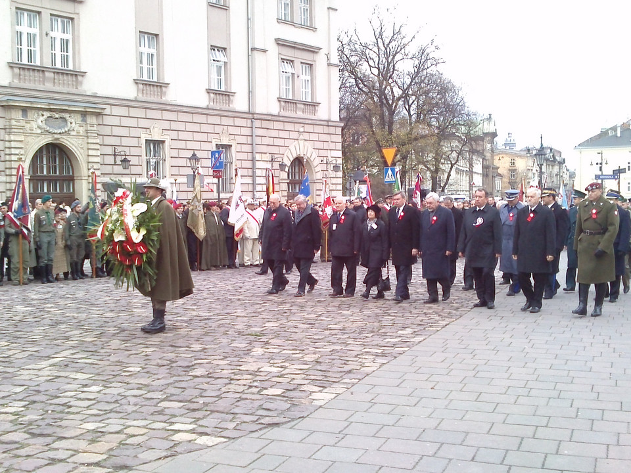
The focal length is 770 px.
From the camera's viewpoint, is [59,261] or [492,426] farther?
[59,261]

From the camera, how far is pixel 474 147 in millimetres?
58344

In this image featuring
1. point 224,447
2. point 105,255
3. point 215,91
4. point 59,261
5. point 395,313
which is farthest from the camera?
point 215,91

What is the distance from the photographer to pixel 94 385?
7.18 m

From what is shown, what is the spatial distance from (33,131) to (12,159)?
1256 millimetres

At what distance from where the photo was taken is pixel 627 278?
1482 cm

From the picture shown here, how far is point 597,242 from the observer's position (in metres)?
11.6

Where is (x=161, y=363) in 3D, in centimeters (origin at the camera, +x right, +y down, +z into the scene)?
(-163, 134, 814)

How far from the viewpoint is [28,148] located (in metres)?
26.1

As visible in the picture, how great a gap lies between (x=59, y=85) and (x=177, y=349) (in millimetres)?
20607

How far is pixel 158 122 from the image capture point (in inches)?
1200

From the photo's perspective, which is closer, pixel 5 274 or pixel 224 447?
pixel 224 447

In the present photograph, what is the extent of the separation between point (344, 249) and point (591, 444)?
8.99 metres

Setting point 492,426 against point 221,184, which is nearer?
point 492,426

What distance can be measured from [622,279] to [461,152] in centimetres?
4270

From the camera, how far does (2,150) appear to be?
2547 cm

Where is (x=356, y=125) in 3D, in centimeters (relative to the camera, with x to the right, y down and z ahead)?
(275, -745, 5153)

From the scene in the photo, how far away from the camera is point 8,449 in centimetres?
534

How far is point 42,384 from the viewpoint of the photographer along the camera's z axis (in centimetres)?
723

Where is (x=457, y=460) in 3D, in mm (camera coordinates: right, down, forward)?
(919, 1446, 4980)

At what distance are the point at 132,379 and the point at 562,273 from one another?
14.8 meters

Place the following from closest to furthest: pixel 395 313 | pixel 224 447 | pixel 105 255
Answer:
pixel 224 447 < pixel 105 255 < pixel 395 313

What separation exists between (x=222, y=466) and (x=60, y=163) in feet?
80.9
